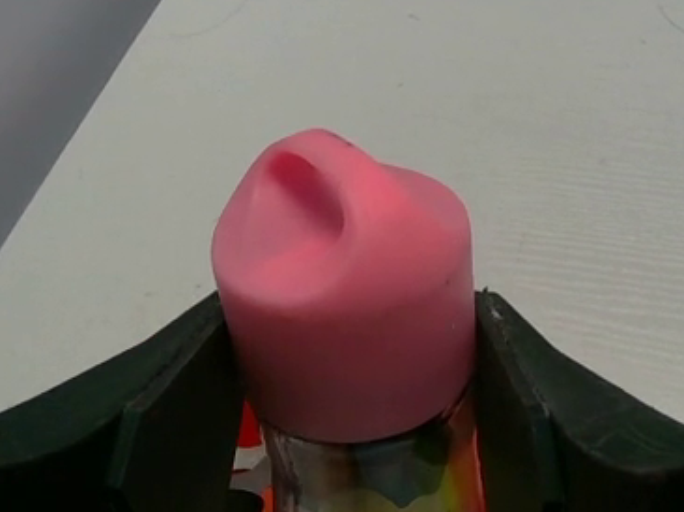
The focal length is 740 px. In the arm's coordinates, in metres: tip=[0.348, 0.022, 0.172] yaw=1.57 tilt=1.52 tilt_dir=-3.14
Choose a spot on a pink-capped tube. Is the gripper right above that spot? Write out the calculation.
Pink-capped tube: at (344, 288)
Where the gripper would land: (359, 304)
Gap right in the picture ≈ 0.002 m
Gap up in the picture ≈ -0.017 m, after correcting for the viewing angle (in raw pixels, the point is above the landing spot)
Picture right, in the arm's axes = (cos(yaw), sin(yaw)) = (cos(1.57), sin(1.57)) = (0.001, 1.000)
Picture up, in the arm's axes = (-sin(yaw), cos(yaw)) = (-1.000, 0.001)
Move = gap right * picture right + gap up * picture up = 0.002 * (0.001, 1.000) + (-0.017) * (-1.000, 0.001) = (0.017, 0.002) m
Target = tip + move = (0.348, 0.022) + (0.017, 0.002) = (0.365, 0.024) m
Distance to move = sqrt(0.017^2 + 0.002^2) = 0.017 m
Lined up (within 0.02 m)? 0.017 < 0.02, so yes
